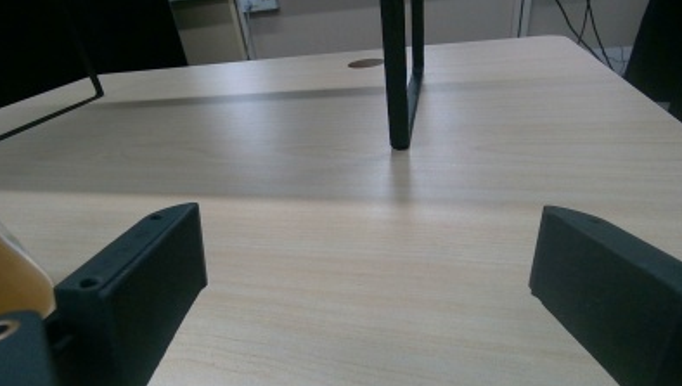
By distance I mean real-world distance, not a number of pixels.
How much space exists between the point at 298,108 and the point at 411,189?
0.767 feet

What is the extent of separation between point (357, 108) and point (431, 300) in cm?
28.9

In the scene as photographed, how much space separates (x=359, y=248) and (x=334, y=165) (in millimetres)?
110

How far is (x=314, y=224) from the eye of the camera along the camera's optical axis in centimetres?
24.9

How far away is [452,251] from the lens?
0.696 ft

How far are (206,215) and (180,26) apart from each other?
211.5cm

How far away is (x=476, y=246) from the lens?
0.213m

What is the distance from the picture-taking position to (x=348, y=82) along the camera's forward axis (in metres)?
0.522

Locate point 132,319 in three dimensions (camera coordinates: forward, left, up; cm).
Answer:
(6.3, 3.6, -2.2)

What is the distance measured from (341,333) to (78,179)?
0.322 meters

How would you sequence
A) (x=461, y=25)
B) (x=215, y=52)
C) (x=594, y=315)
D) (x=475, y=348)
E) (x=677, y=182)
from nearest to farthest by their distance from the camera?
(x=594, y=315) < (x=475, y=348) < (x=677, y=182) < (x=461, y=25) < (x=215, y=52)

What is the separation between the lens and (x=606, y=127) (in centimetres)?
31.9

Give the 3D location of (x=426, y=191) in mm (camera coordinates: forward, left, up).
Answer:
(268, -60, 1)

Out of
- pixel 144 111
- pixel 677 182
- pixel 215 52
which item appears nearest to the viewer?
pixel 677 182

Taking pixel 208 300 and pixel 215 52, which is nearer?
pixel 208 300

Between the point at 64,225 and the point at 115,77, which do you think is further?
the point at 115,77

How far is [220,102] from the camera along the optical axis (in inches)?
20.33

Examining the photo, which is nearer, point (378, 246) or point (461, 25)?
point (378, 246)

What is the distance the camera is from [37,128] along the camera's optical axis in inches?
20.43

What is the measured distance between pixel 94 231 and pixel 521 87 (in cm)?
43.8

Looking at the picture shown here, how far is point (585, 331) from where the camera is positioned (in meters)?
0.082

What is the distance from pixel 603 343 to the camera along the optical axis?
0.078 meters

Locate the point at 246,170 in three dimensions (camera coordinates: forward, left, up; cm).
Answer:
(32.7, 8.3, 2.0)
